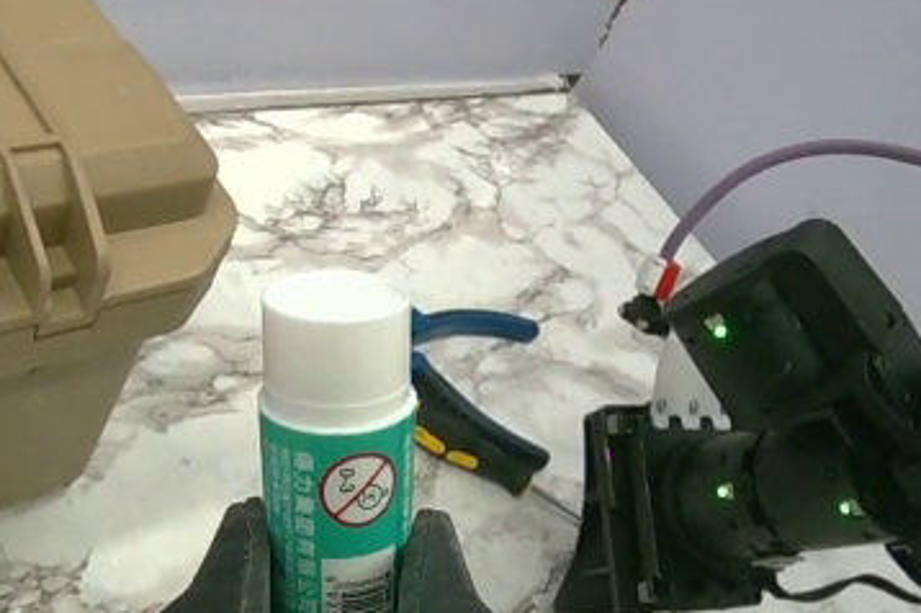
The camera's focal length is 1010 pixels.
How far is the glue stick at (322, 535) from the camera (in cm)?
12.4
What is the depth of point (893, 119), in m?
0.751
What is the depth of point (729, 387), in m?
0.390
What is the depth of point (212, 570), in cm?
11.4
